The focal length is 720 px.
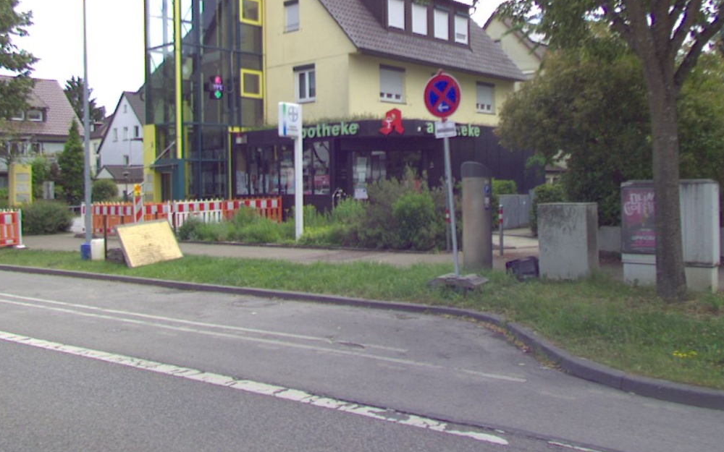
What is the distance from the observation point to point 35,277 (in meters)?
14.4

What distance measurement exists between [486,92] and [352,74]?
907 centimetres

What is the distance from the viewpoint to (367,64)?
84.6 feet

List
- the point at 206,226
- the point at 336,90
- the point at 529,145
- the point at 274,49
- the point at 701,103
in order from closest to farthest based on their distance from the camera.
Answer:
the point at 701,103
the point at 529,145
the point at 206,226
the point at 336,90
the point at 274,49

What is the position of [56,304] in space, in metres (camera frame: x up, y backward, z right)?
(-1.14, -10.69, -4.58)

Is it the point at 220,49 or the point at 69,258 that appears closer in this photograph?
the point at 69,258

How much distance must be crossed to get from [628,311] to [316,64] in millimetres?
19740

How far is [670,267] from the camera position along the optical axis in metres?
8.39

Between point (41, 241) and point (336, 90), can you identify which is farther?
point (336, 90)

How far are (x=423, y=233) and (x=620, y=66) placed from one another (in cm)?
544

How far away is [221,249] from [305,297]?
7926mm

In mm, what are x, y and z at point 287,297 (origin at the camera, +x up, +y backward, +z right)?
(-1029, -10749, -1111)

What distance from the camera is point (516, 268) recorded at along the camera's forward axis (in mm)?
12475

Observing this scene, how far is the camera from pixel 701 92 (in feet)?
40.4

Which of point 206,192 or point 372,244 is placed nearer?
point 372,244

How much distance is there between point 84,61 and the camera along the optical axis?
15.5 metres

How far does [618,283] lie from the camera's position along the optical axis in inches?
384

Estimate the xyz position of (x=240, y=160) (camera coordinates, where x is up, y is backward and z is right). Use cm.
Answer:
(237, -2683, -459)

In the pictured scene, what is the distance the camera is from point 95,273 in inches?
543

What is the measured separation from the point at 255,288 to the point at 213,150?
53.6 feet

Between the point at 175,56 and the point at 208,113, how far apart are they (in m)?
5.61

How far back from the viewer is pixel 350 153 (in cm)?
2371

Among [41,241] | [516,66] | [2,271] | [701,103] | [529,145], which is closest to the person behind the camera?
[701,103]
